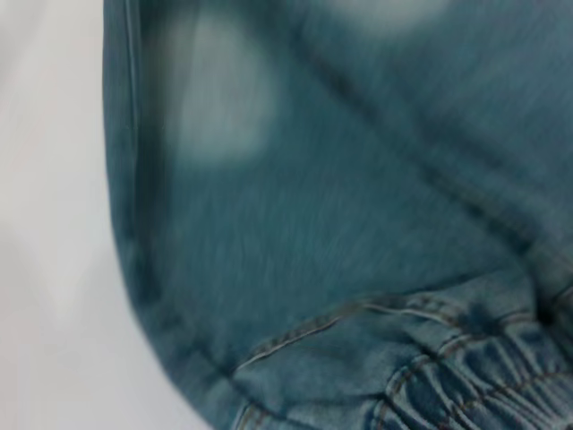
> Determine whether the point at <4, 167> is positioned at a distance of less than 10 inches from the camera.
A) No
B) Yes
A) No
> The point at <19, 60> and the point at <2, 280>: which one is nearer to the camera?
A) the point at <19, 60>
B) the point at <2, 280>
B) the point at <2, 280>
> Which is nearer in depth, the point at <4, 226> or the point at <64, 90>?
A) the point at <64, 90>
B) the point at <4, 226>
B) the point at <4, 226>
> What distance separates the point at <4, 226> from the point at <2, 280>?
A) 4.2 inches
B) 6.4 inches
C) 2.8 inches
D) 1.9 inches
D) 1.9 inches
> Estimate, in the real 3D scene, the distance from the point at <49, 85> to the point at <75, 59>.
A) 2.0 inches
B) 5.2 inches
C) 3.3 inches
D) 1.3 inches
D) 1.3 inches
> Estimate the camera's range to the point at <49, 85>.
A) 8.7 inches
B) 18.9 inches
B) 18.9 inches
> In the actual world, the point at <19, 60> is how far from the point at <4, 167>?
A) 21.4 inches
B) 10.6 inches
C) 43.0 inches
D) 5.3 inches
D) 5.3 inches
